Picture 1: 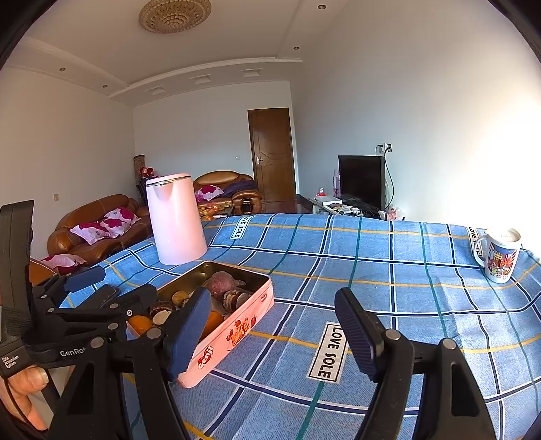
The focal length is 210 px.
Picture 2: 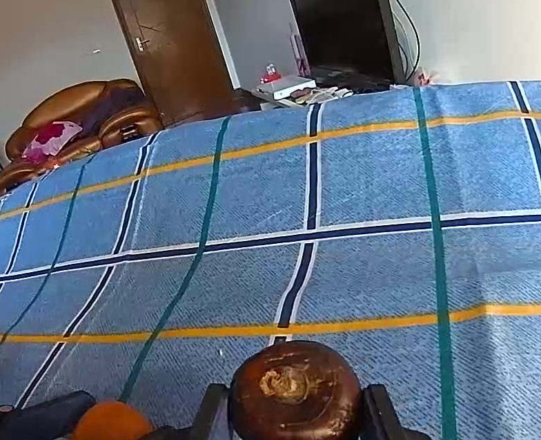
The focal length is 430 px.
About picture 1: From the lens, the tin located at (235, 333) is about 24 centimeters away.
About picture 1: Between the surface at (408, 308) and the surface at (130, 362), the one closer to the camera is the surface at (130, 362).
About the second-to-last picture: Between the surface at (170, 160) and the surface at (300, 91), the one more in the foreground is the surface at (300, 91).
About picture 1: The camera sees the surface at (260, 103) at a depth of 408 centimeters.
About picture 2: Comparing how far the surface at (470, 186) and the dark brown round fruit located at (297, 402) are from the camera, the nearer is the dark brown round fruit located at (297, 402).
